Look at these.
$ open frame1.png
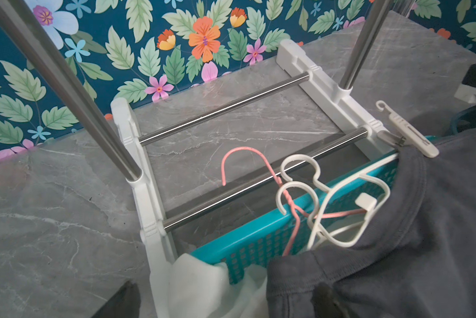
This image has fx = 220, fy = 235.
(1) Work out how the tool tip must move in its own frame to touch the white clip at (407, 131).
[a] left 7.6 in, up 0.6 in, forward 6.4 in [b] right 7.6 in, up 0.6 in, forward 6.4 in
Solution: b
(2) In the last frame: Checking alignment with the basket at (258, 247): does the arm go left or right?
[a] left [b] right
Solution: b
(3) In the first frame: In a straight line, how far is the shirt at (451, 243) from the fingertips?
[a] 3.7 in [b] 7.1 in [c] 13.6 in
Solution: b
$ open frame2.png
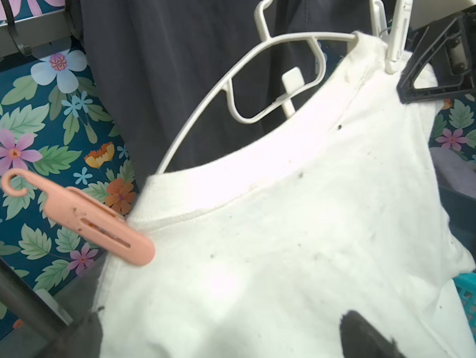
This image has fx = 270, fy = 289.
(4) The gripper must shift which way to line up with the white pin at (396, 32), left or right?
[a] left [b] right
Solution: b
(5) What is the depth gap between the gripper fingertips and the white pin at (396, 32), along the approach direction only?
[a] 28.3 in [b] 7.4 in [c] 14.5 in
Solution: b
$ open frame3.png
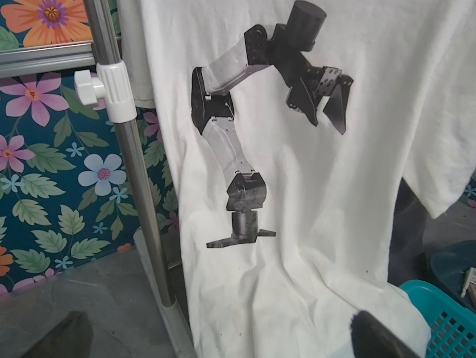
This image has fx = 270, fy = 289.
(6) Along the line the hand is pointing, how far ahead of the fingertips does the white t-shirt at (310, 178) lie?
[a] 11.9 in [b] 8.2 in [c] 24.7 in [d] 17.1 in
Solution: a
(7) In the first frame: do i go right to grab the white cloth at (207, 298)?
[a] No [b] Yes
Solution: a
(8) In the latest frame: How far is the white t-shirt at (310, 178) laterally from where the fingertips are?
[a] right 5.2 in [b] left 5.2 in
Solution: a
